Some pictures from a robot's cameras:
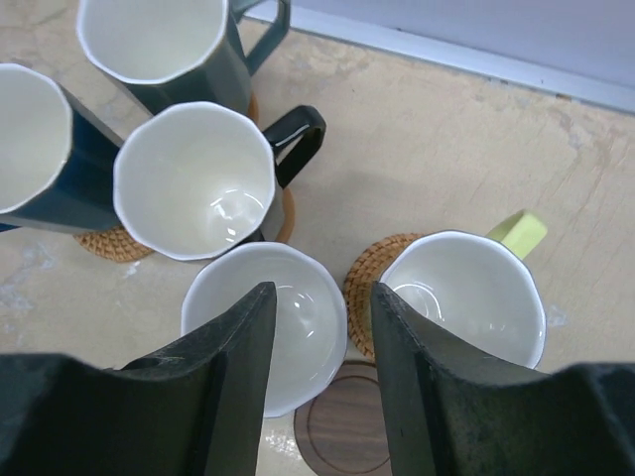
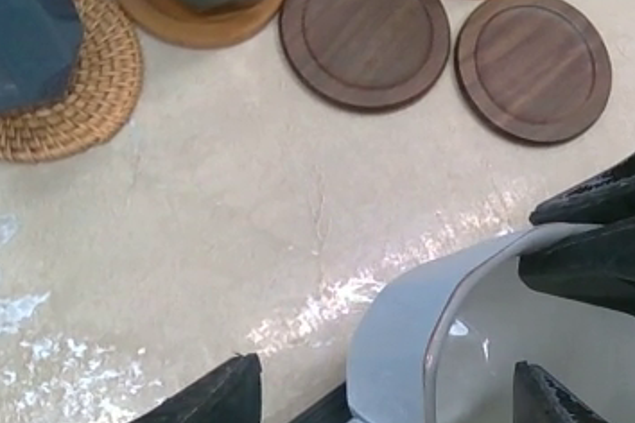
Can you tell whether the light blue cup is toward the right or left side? Right.
